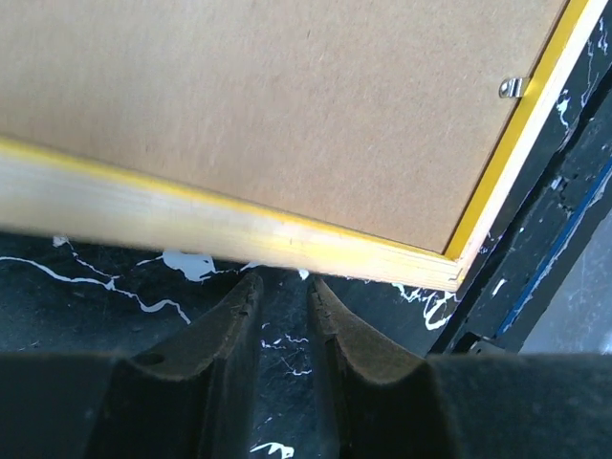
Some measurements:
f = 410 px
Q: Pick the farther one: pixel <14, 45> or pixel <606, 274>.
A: Pixel <606, 274>
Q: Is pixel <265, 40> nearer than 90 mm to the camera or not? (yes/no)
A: No
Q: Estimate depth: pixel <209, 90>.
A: 108 mm
